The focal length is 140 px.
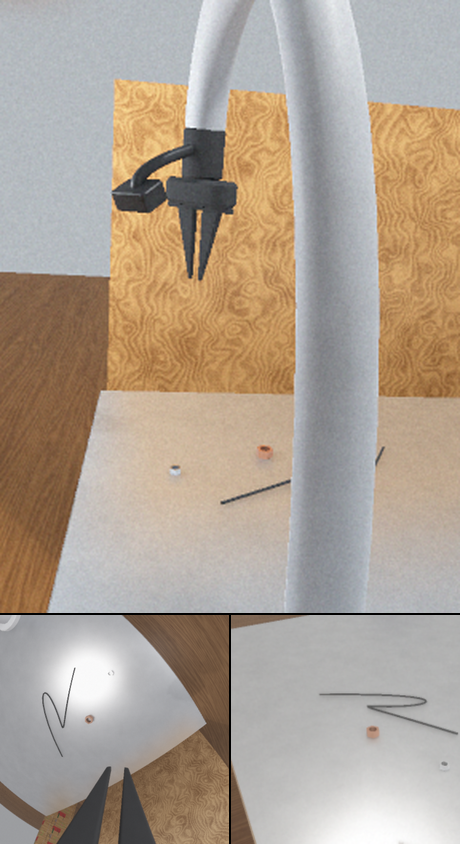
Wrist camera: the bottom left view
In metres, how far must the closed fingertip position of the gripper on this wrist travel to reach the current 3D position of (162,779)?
0.66

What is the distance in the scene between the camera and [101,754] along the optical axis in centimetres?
40.0

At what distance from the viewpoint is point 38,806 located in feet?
2.15

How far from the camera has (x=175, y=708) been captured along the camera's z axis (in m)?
0.31

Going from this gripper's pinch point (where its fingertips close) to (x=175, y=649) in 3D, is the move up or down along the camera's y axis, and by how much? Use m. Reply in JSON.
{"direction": "up", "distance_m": 0.581}

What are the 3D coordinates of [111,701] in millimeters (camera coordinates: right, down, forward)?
(-7, -66, 323)

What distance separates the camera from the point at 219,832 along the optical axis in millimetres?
268

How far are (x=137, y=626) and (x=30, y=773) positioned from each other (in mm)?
1034

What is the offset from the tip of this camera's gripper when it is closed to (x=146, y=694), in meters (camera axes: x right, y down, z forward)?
(0.072, -0.116, 0.185)

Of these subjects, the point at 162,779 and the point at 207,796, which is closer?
the point at 207,796

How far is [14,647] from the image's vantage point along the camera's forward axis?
0.896 feet

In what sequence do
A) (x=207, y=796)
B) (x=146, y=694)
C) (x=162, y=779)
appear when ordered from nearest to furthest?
(x=146, y=694) → (x=207, y=796) → (x=162, y=779)

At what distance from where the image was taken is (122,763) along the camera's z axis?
40.7 centimetres

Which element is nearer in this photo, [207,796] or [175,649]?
[207,796]

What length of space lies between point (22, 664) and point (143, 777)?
32.73 inches

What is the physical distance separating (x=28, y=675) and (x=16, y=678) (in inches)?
2.12

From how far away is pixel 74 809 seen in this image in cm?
149.7

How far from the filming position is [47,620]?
0.782ft

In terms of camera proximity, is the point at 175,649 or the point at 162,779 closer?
the point at 162,779

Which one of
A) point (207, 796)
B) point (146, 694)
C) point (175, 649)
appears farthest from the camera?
point (175, 649)

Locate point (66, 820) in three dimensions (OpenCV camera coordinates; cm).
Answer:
(-58.7, 106.5, 130.9)

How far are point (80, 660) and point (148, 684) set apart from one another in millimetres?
168

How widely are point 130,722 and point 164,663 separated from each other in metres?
0.17

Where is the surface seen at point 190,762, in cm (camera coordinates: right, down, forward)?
(38.2, 16.9, 61.0)

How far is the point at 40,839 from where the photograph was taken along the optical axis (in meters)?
0.93

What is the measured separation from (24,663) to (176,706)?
0.42m
